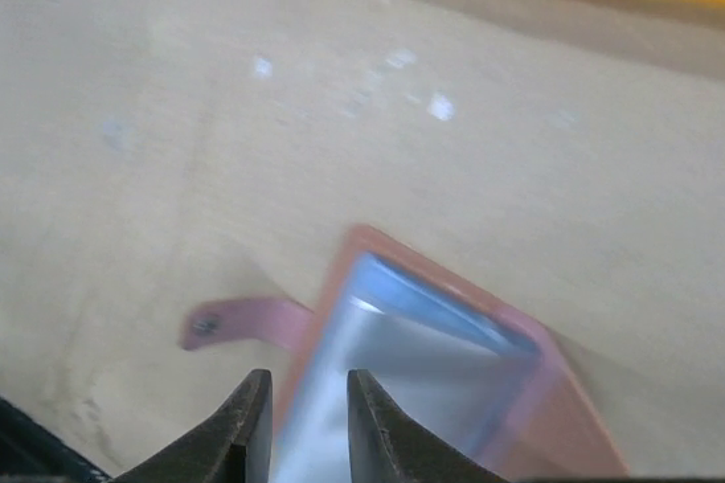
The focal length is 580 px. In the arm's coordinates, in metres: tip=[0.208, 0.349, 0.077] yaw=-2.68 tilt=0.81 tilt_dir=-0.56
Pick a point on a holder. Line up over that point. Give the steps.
Holder: at (431, 365)
Where the gripper would land: (403, 325)
Offset right in the picture ≈ 0.011 m
Offset up in the picture ≈ -0.014 m
Picture right, in the arm's axes = (cos(yaw), sin(yaw)) = (cos(-2.68), sin(-2.68)) = (-0.895, -0.445)
Picture up, in the arm's axes = (-sin(yaw), cos(yaw)) = (0.445, -0.895)
Move = offset right · picture right + offset up · picture up = 0.011 · (-0.895, -0.445) + (-0.014) · (0.445, -0.895) = (-0.016, 0.008) m
Goal = tip + move = (0.208, 0.349) + (-0.016, 0.008) = (0.192, 0.357) m
Distance to move = √((-0.016)² + 0.008²) = 0.018 m
Lined up before moving (within 0.02 m)? 0.018 < 0.02, so yes
